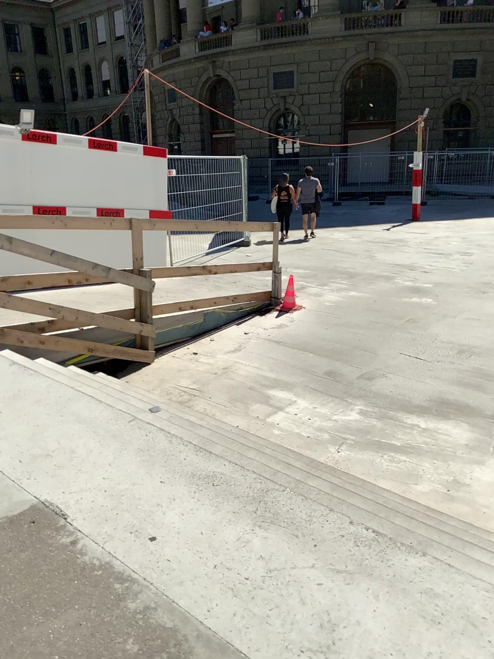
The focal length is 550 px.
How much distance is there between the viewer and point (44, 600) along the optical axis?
1.77m

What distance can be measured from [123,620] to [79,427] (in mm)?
1330

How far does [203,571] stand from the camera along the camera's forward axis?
6.07 feet

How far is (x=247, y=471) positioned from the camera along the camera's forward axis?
7.93ft

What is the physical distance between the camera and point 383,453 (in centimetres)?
411

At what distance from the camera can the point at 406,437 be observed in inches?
169

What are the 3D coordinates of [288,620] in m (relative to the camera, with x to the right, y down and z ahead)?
(0.12, 0.88, 1.65)

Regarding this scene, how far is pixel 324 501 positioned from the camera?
2.57 m

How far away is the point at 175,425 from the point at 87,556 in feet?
3.42

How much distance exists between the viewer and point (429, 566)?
183 cm

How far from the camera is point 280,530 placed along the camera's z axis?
6.63ft

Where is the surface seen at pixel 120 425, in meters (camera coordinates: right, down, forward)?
(-0.66, 0.51, 2.85)

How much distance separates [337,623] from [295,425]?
3.10m

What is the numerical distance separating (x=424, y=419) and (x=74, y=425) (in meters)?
2.92

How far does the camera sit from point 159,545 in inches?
77.8

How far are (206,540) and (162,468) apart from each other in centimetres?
52

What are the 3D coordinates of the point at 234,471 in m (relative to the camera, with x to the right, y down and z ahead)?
(-0.06, 0.63, 2.40)
